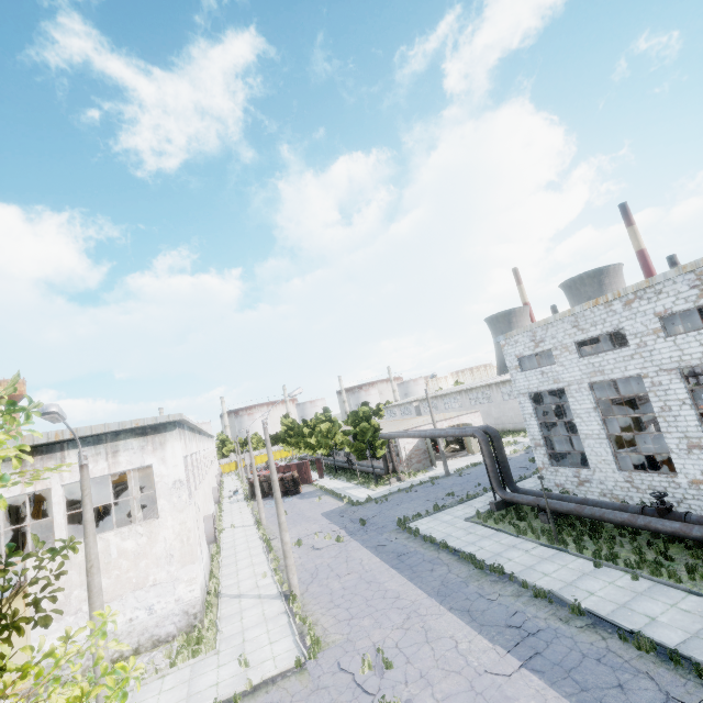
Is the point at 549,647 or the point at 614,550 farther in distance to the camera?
the point at 614,550

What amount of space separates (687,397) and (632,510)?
5.87m

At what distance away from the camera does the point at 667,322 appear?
31.9 meters

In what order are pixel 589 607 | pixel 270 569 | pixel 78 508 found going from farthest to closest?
pixel 78 508 → pixel 270 569 → pixel 589 607

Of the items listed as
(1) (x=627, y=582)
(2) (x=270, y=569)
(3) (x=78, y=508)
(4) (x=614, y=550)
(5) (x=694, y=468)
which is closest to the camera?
(1) (x=627, y=582)

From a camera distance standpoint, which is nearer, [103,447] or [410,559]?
[103,447]

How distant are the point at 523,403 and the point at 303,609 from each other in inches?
748

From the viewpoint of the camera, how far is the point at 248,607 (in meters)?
17.7

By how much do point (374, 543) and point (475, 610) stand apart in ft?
32.3

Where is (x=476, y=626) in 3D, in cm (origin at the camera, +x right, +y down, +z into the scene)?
(443, 978, 1249)

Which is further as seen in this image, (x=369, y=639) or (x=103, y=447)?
(x=103, y=447)

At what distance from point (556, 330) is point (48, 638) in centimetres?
2985

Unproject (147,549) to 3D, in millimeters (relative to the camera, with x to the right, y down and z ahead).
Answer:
(-9655, 9395, 16656)

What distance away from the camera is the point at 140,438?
693 inches

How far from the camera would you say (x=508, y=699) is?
9391mm

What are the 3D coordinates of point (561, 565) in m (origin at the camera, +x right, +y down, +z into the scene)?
(9.05, 9.19, 15.12)

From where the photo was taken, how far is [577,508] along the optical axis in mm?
17641

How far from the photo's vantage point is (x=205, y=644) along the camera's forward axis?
15.0 metres

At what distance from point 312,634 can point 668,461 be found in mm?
21765

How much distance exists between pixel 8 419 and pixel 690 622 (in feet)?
56.1

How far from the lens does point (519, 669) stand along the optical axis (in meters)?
10.3

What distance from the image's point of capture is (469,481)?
31.8 m

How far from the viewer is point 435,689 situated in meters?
10.2
